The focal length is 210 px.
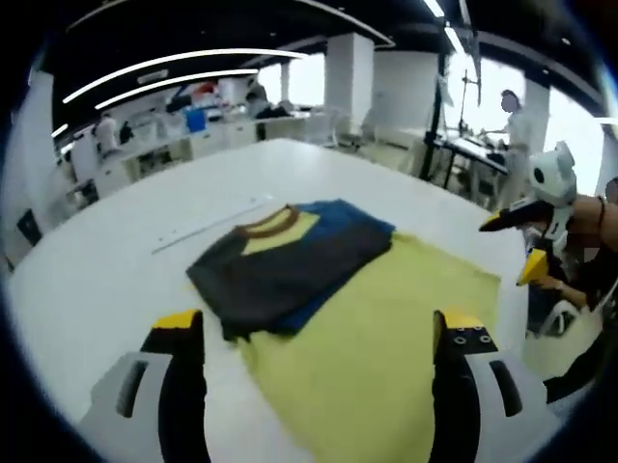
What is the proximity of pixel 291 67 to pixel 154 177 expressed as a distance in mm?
5885

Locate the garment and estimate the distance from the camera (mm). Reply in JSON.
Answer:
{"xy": [338, 299], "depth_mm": 242}

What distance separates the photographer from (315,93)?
174.78 inches

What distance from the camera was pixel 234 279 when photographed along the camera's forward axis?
259 mm

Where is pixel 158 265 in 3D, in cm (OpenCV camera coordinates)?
(-26.7, 6.6, 26.8)

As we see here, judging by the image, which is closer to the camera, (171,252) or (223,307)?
(223,307)

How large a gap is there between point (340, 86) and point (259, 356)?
4.765m

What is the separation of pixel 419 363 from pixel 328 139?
265.9cm

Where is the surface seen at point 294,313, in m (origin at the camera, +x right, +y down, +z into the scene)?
(-0.025, 0.100, 0.220)

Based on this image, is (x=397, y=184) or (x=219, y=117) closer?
(x=397, y=184)

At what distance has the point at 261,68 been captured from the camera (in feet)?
16.285

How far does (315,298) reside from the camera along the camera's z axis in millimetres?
241

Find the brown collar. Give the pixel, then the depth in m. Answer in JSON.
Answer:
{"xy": [270, 224], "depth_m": 0.367}

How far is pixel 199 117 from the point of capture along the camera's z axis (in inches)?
68.32

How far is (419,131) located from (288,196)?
228.3cm

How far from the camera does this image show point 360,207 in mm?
433

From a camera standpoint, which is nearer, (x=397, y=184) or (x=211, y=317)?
(x=211, y=317)

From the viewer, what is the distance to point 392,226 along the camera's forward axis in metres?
0.359

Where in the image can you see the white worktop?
(97, 280)

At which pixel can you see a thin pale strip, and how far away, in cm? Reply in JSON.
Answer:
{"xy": [208, 224], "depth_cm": 36.9}

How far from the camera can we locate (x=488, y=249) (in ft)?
1.042
